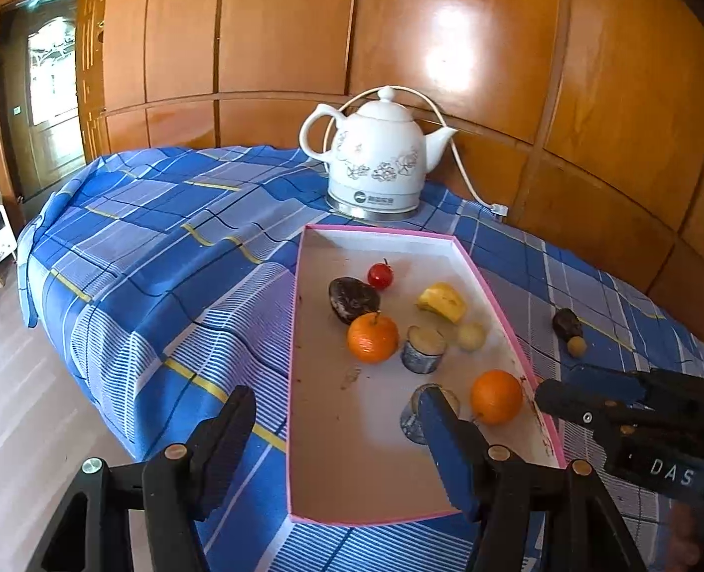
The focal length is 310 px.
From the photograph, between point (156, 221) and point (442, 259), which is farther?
point (156, 221)

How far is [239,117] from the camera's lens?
2.157 feet

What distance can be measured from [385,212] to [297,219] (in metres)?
0.126

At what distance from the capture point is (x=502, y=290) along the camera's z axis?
13.57 inches

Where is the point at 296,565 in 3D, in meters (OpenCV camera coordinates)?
(-0.032, 0.172, 0.127)

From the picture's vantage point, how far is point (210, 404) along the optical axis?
0.581 ft

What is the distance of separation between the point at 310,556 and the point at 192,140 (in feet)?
3.216

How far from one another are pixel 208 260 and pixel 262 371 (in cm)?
14.3

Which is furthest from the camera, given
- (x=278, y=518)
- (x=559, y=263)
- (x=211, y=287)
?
(x=559, y=263)

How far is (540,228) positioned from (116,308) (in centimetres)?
68.3

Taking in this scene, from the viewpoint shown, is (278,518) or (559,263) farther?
(559,263)

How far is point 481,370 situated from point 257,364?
0.186 meters

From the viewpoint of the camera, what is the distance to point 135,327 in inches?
9.29

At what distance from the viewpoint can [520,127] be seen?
438 mm

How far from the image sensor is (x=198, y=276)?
0.887ft

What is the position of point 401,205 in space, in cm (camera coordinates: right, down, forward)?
(7.3, -11.9, 43.7)

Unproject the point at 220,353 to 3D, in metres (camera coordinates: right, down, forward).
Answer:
(-0.098, 0.049, 0.209)

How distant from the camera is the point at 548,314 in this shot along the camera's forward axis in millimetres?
327

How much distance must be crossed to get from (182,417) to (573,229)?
2.203ft

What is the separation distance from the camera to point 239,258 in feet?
1.049

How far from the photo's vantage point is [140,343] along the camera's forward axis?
0.198 meters

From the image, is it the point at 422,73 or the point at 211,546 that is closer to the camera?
the point at 211,546

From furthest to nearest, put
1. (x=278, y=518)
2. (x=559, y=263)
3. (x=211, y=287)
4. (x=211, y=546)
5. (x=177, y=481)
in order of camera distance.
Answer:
1. (x=559, y=263)
2. (x=211, y=287)
3. (x=278, y=518)
4. (x=211, y=546)
5. (x=177, y=481)
